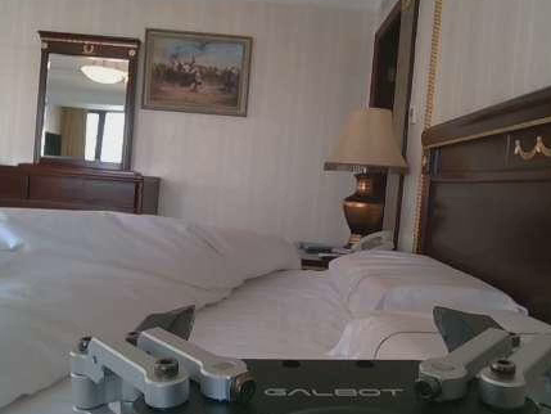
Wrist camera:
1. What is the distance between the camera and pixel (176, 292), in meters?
1.119 m
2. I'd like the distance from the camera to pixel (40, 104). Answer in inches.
147.8 in
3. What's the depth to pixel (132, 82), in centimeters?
376.5 cm
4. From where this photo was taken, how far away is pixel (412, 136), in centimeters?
253.6 cm
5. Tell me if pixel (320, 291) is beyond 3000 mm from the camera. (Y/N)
N
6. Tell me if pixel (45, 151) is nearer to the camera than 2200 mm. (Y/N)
N
